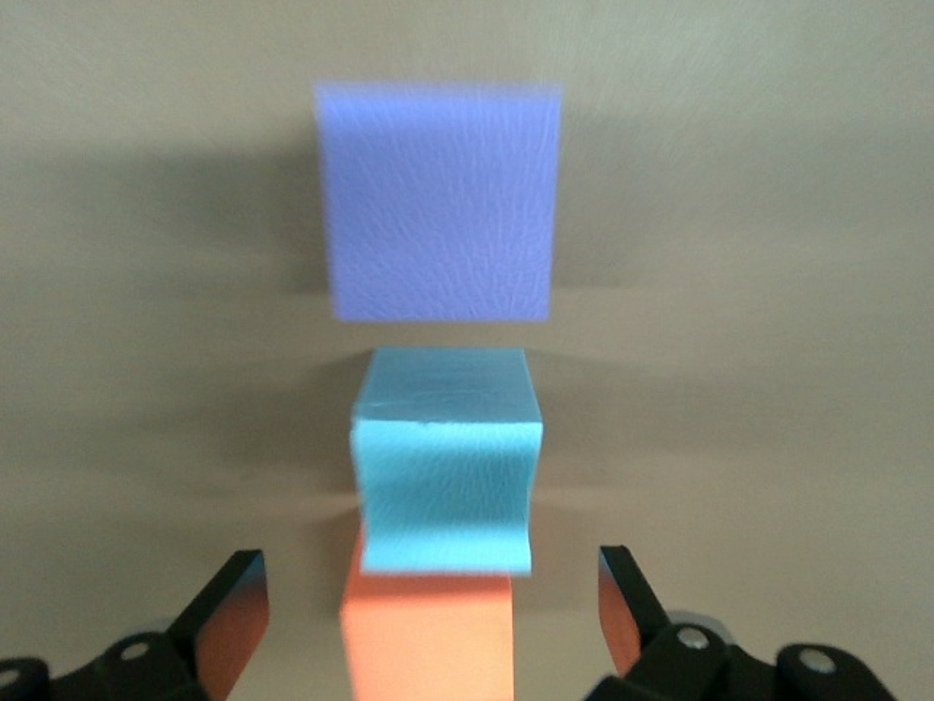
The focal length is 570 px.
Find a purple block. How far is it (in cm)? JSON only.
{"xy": [440, 202], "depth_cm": 14.4}
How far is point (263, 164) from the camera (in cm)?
19.6
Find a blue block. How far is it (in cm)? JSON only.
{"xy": [445, 460], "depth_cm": 16.8}
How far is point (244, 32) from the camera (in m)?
0.180
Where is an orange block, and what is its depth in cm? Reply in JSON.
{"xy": [428, 640], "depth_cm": 20.7}
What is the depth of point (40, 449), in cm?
23.9
